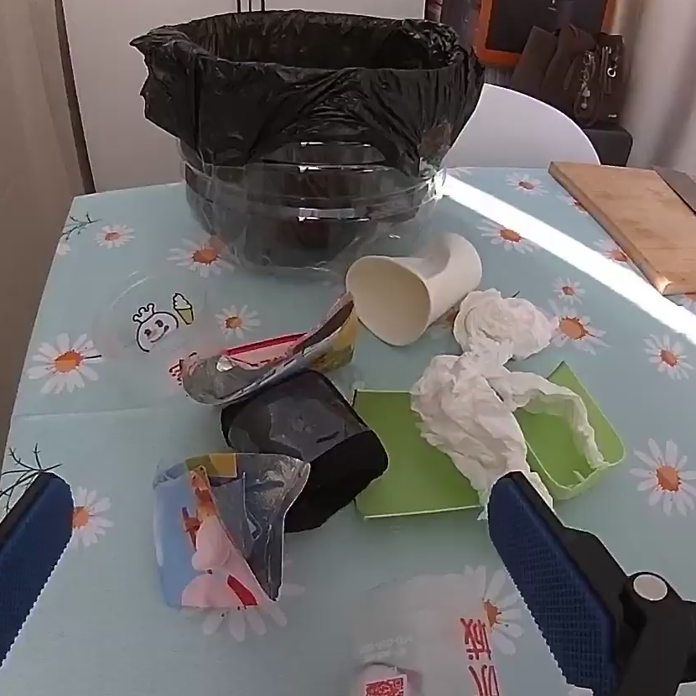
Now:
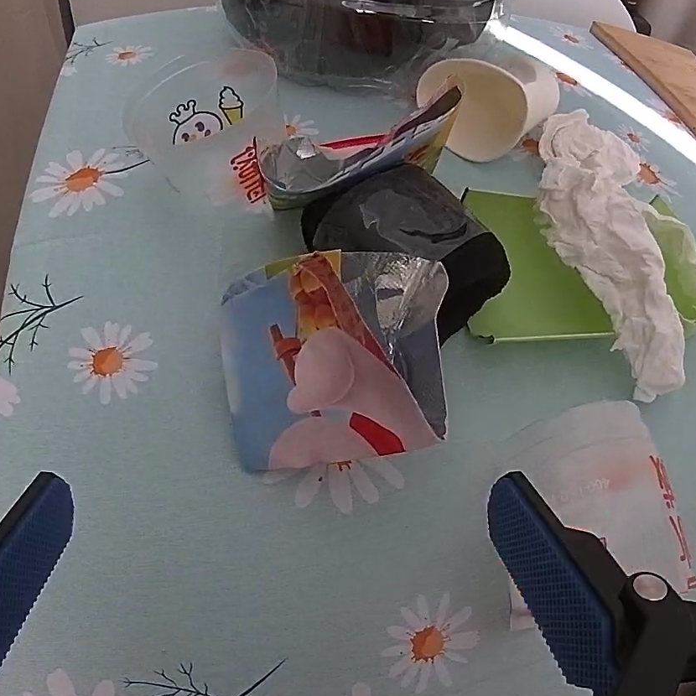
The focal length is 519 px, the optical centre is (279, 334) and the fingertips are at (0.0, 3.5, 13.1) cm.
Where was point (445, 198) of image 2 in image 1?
[334, 401]
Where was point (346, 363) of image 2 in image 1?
[223, 542]
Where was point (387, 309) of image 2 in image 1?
[271, 497]
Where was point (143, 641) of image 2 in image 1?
out of view
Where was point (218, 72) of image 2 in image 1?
[187, 260]
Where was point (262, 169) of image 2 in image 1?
[187, 384]
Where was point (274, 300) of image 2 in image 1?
[184, 491]
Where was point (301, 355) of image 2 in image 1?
[200, 531]
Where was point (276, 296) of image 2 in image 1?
[185, 488]
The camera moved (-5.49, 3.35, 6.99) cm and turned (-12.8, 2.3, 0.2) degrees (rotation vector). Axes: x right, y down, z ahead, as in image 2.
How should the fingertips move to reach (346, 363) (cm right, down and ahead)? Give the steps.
Same point in image 1: (223, 542)
Lens distortion: small
Without the rotation = (223, 542) rotated by (12.8, -2.3, -0.2) degrees = (206, 417)
Disparity in x = 206 - 346 = -140 px
Pixels from centre = 206 - 279 = -73 px
Depth = (focal length * move right - pixels from centre * move ahead) / disparity = (519 * (-5.49) - (-73) * 6.99) / (-140) = (-2849.31 - (-510.27)) / (-140) = -2339.04 / (-140) = 16.7 cm
Right of the camera = (x - centre x) * depth / focal length = (346 - 279) * 16.7 / 519 = 2.2 cm
Down from the camera = (y - centre y) * depth / focal length = (363 - 334) * 16.7 / 519 = 0.9 cm
From the fingertips = (right, down, depth) - fingertips = (2.2, 0.9, 16.7) - (0.0, 3.5, 13.1) = (2.2, -2.6, 3.6) cm
Between the fingers? no
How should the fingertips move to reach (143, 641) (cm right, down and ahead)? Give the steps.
Same point in image 1: out of view, so can't triangulate
Depth ≈ 15.8 cm
Right of the camera ≈ -4.9 cm
Down from the camera ≈ 11.0 cm
From the fingertips = (right, down, depth) - fingertips = (-4.9, 11.0, 15.8) - (0.0, 3.5, 13.1) = (-4.9, 7.5, 2.7) cm
Between the fingers? no
